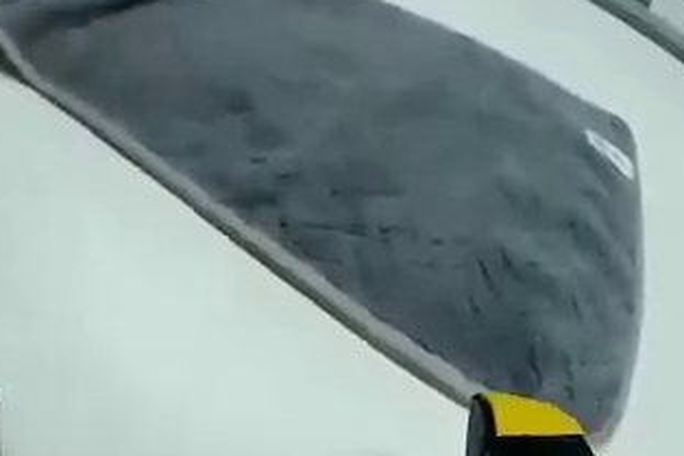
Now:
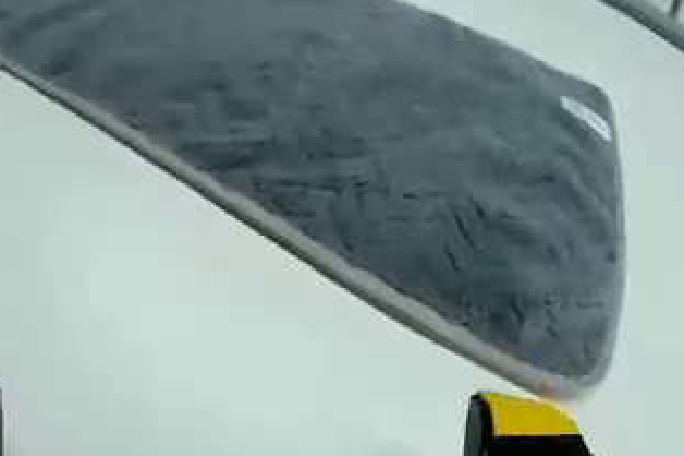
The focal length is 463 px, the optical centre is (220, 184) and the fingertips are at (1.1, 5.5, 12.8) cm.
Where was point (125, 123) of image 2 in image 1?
[143, 145]
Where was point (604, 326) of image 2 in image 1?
[619, 383]
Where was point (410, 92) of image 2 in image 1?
[436, 121]
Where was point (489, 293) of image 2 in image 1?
[509, 349]
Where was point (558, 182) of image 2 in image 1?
[581, 226]
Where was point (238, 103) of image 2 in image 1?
[262, 129]
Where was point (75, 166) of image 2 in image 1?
[89, 190]
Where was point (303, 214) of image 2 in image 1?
[330, 261]
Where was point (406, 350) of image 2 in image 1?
[423, 407]
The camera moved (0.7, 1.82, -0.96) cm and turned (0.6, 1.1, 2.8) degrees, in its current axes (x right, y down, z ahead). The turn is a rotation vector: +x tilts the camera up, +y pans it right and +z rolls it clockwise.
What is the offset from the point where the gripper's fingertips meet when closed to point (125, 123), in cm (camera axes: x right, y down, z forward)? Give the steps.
Same point in image 1: (143, 145)
Lens distortion: small
With the camera's turn undone = (143, 145) rotated by (-0.6, -1.1, -2.8) degrees = (132, 154)
Disparity in y = 154 - 123 = 31 px
Pixels from centre = 154 - 184 = -30 px
Depth = (focal length · move down - pixels from centre · move ahead) / disparity = (463 · 1.82 - (-30) · (-0.96)) / 31 = (842.66 - 28.8) / 31 = 813.86 / 31 = 26.3 cm
Right of the camera ≈ -5.5 cm
Down from the camera ≈ -3.6 cm
From the fingertips = (right, down, depth) - fingertips = (-5.5, -3.6, 26.3) - (1.1, 5.5, 12.8) = (-6.6, -9.1, 13.5) cm
Between the fingers? no
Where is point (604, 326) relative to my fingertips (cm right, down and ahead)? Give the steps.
Same point in image 1: (619, 383)
Lens distortion: too large to triangulate
Depth ≈ 15.6 cm
Right of the camera ≈ 18.4 cm
Down from the camera ≈ 6.8 cm
From the fingertips = (right, down, depth) - fingertips = (18.4, 6.8, 15.6) - (1.1, 5.5, 12.8) = (17.3, 1.3, 2.8) cm
Between the fingers? no
